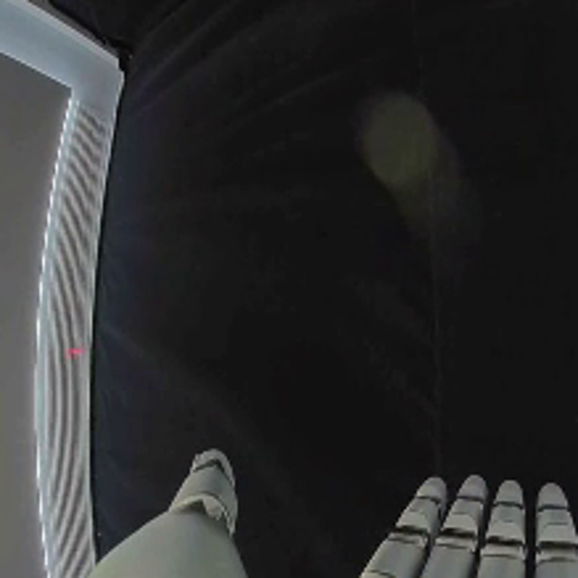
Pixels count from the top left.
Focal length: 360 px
Tell me how far into the scene point <399, 262> sits, measured from the camera.
Answer:
63.6 centimetres
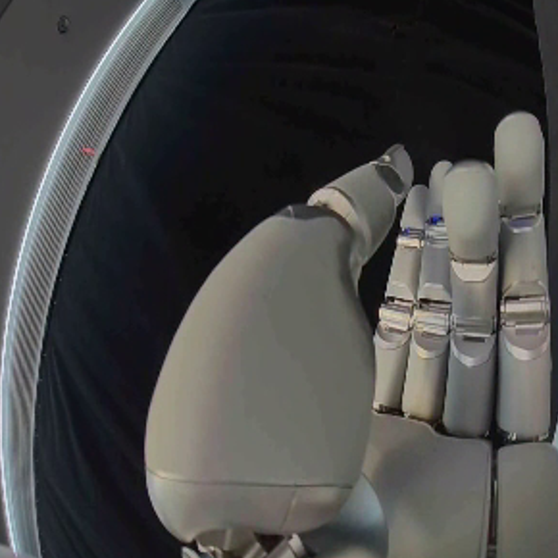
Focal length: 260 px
Tell me how far into the scene point <470, 93> sits, measured from the camera.
Answer:
51.5 centimetres
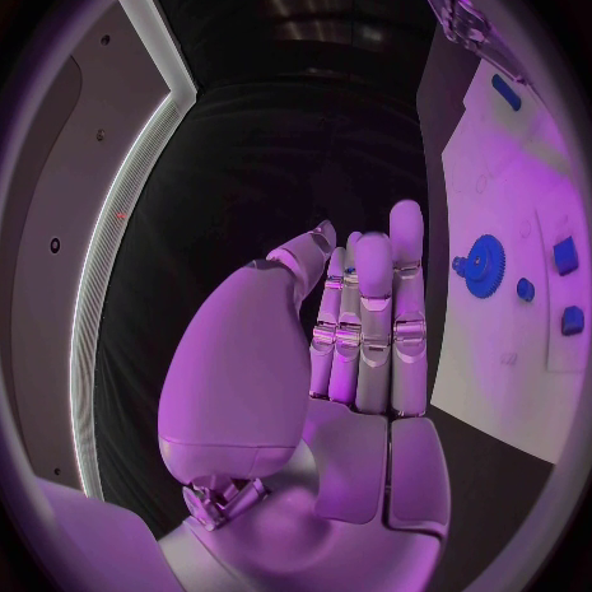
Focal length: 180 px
Tell me how far into the scene point <213, 167> sits, measured from the camera.
Answer:
74.4 centimetres
